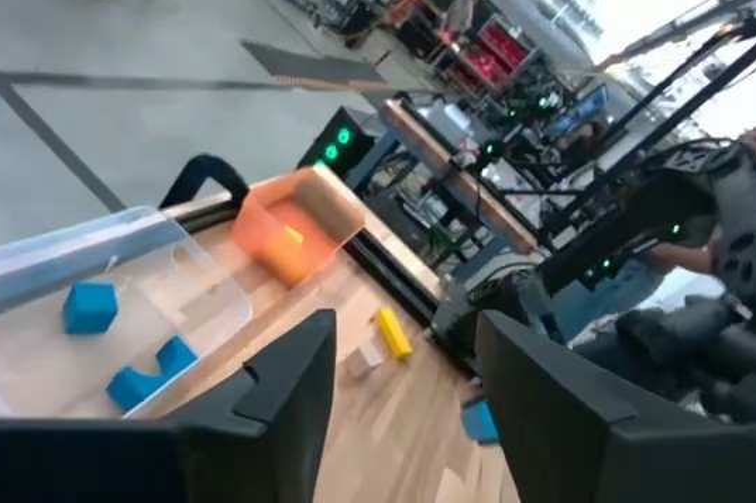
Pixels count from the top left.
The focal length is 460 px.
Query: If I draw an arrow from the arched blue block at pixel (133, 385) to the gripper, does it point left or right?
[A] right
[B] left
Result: A
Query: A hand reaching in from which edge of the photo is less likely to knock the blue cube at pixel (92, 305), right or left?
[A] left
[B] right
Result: B
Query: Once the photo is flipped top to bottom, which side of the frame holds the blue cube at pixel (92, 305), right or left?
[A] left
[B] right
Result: A
